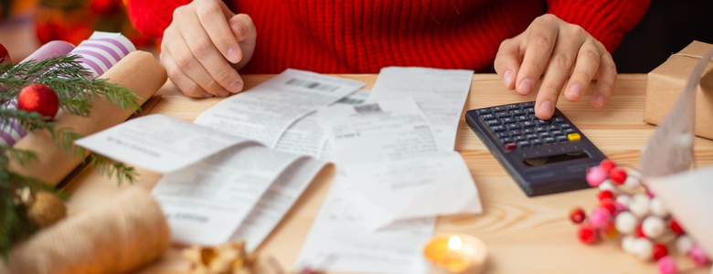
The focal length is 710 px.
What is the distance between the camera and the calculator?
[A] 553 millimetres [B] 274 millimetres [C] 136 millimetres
[A] 553 millimetres
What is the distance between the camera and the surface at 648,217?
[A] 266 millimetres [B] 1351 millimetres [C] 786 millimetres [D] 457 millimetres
[D] 457 millimetres
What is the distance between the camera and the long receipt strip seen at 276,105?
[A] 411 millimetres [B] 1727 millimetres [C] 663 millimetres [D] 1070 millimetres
[C] 663 millimetres
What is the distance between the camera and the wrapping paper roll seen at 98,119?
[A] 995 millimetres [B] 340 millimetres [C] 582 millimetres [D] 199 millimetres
[C] 582 millimetres
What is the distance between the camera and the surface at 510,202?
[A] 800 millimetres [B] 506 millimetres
[B] 506 millimetres
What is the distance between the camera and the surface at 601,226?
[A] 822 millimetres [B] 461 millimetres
[B] 461 millimetres
